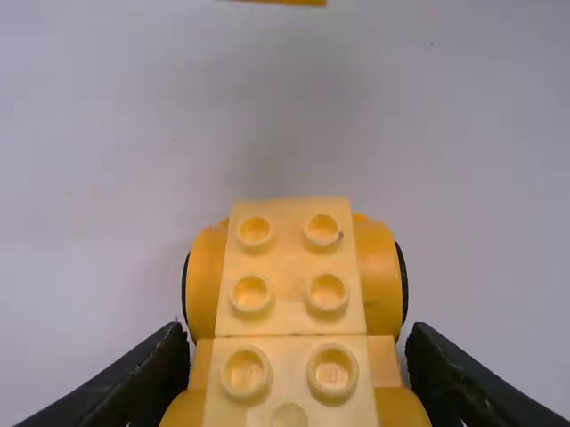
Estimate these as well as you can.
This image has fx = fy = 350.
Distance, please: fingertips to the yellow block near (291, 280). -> About 2.5 cm from the yellow block near (291, 280).
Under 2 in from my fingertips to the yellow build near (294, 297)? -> Yep.
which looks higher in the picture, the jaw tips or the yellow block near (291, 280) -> In the picture, the yellow block near (291, 280) appears higher than the jaw tips.
